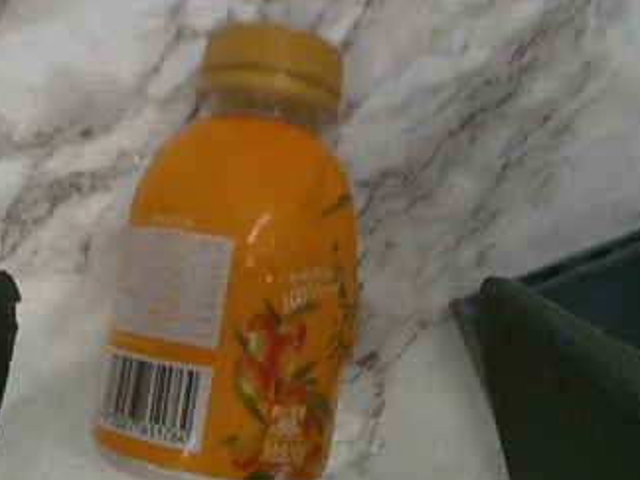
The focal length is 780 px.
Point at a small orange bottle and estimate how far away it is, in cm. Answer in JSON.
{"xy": [230, 307], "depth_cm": 18.2}
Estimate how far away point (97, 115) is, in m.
0.241
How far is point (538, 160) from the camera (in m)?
0.246
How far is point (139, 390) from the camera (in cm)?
18.3
